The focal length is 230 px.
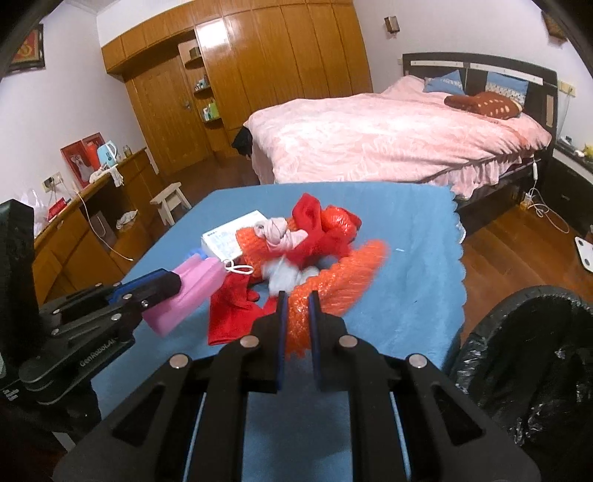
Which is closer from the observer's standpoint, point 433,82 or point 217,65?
point 433,82

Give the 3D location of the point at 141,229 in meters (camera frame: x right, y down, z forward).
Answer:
(-1.159, -0.106, 1.389)

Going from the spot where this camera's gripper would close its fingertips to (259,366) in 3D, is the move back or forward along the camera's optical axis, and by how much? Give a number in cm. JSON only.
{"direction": "back", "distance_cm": 5.9}

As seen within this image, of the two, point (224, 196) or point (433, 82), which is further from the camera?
point (433, 82)

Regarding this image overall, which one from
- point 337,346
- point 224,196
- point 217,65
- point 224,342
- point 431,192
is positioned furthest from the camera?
point 217,65

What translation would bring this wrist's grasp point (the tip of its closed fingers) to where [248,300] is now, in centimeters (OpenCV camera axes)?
(-6.2, 3.3, 14.1)

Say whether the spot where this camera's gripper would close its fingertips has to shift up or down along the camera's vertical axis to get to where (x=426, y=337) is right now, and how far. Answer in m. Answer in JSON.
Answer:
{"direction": "down", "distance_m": 0.057}

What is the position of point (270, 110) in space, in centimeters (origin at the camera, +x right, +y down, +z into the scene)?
(-21.2, -101.6, 151.1)

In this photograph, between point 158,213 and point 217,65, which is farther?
point 217,65

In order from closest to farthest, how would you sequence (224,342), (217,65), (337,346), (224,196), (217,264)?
(337,346) < (217,264) < (224,342) < (224,196) < (217,65)

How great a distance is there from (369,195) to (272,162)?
1.296 feet

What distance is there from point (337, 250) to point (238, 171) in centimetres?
236.0

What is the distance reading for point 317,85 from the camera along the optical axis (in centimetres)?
261.8

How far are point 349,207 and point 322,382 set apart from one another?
1.159 feet

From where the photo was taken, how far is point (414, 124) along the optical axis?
0.692 meters

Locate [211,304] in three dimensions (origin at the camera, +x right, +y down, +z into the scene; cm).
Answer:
(-11.6, 8.2, 28.3)

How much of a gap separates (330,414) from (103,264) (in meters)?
1.353

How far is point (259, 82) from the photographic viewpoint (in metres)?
2.395

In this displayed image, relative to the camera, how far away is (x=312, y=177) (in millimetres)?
572

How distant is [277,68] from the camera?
233.2 centimetres

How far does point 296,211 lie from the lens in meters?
0.323

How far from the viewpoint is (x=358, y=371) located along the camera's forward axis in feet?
0.201

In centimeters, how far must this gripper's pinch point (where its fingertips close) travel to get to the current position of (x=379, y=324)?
12.9

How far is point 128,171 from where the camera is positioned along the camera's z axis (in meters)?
1.445

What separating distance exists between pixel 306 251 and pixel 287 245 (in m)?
0.024

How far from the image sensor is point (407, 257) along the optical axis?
273mm

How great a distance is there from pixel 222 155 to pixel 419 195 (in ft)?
10.389
